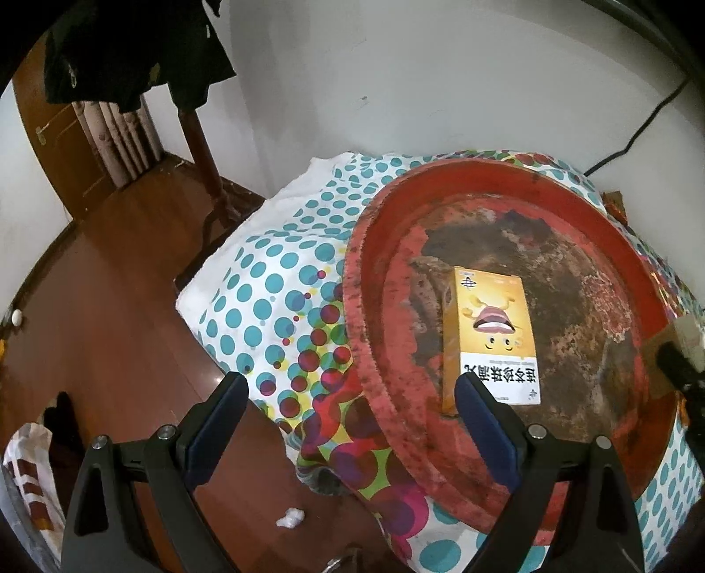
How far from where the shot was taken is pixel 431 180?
0.224m

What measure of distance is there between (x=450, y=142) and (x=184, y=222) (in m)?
1.309

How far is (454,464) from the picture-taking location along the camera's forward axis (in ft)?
0.409

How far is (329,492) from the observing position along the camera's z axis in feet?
1.612

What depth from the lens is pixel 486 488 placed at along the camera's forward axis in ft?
0.374

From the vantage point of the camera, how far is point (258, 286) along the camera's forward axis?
0.326 metres

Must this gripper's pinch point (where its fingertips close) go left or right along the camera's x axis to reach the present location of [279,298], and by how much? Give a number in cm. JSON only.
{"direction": "left", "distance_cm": 8.7}

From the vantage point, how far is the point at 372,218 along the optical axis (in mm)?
175

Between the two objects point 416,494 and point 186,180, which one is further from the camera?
point 186,180

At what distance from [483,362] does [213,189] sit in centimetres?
94.4

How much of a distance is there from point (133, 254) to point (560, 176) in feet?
5.531

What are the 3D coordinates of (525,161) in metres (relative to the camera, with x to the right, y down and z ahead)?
(0.234, -0.185, 0.275)

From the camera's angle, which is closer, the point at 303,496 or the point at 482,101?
the point at 482,101

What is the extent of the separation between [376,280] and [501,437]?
137 mm

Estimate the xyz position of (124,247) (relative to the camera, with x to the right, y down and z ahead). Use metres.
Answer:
(-1.324, -0.302, 1.148)

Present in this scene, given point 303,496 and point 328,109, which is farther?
point 303,496

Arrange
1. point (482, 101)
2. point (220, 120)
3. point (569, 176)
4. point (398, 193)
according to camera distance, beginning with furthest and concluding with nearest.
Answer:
point (220, 120) → point (482, 101) → point (569, 176) → point (398, 193)

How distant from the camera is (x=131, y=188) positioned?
5.030ft

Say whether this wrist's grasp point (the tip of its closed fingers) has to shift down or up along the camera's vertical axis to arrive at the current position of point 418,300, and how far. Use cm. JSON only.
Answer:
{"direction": "up", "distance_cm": 3.4}

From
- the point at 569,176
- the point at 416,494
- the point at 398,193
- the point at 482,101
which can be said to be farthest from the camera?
the point at 482,101

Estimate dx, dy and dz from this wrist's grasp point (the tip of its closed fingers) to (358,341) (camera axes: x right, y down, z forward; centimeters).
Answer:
(0.3, -1.5, -0.2)

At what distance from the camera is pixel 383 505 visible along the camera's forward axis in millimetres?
117

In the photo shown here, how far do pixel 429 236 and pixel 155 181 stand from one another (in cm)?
217.1

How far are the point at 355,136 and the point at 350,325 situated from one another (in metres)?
0.578

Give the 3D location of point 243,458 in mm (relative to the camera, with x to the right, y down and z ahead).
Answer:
(-309, 458, 640)

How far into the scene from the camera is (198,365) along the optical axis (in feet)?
2.606

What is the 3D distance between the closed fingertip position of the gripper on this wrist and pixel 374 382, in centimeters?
1.8
